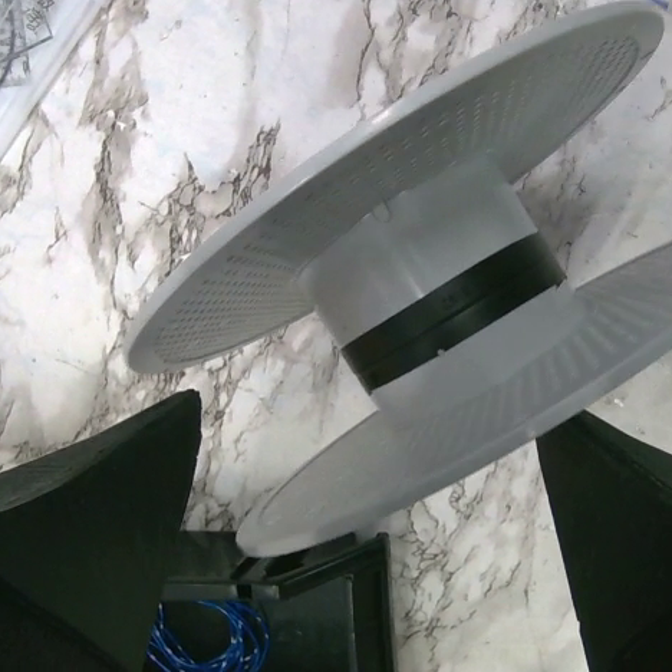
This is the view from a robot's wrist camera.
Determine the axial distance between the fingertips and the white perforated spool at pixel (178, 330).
0.6 inches

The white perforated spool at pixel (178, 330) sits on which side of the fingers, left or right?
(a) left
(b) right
a

